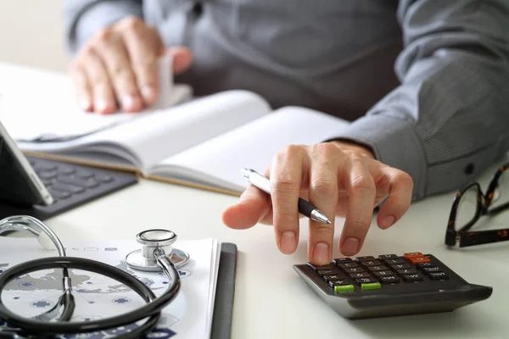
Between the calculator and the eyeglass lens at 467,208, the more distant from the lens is the eyeglass lens.
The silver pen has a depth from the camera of 0.718 m.
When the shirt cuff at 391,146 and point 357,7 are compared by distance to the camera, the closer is the shirt cuff at 391,146.
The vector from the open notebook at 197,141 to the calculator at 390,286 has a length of 0.390 m.
